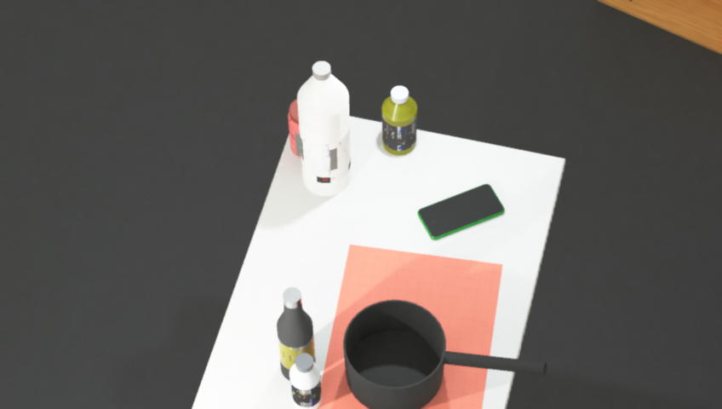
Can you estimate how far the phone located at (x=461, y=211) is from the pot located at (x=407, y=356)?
approx. 31 centimeters
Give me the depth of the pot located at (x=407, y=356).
approx. 304 centimeters
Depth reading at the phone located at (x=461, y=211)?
approx. 320 centimeters
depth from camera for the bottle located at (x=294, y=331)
approx. 289 centimeters
